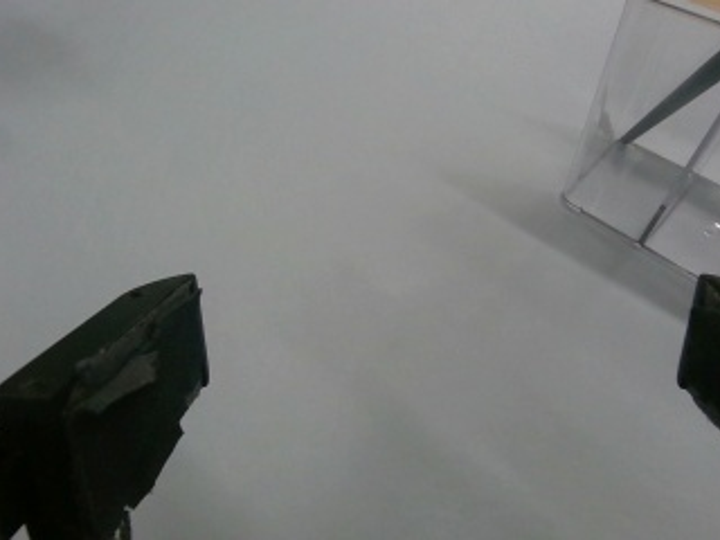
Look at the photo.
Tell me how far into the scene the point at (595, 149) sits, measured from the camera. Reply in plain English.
Somewhere near 19.6cm.
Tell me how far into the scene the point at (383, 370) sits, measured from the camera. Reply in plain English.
Somewhere near 19.5cm.
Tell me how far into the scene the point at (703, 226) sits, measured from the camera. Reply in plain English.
Somewhere near 19.5cm.
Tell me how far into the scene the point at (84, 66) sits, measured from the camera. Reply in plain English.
Somewhere near 33.0cm.
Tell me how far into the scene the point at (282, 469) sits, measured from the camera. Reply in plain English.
Somewhere near 18.0cm.
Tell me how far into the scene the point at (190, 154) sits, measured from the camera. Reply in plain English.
Somewhere near 27.5cm.
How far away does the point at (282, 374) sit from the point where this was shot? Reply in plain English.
That's 20.0cm.
